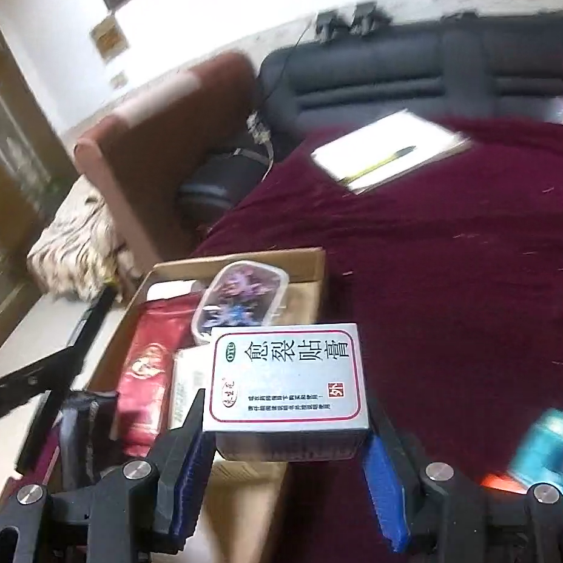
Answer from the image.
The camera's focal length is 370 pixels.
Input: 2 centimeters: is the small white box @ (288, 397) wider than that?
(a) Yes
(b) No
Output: a
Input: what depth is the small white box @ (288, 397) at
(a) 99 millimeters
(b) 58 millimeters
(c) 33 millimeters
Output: a
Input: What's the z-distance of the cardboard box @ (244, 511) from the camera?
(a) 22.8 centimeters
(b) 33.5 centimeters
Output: a
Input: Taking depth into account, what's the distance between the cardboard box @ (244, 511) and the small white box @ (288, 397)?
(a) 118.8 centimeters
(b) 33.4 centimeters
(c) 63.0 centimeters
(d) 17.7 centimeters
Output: d
